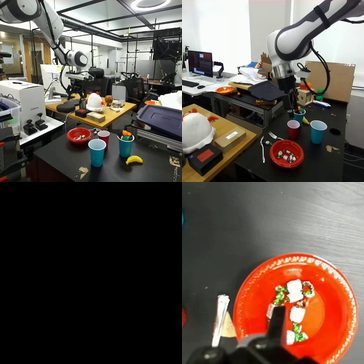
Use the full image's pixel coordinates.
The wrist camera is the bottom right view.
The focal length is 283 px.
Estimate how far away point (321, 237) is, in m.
0.46
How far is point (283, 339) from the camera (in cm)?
13.8
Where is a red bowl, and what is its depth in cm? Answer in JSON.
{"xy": [339, 299], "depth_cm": 42.1}
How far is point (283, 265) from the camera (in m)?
0.40
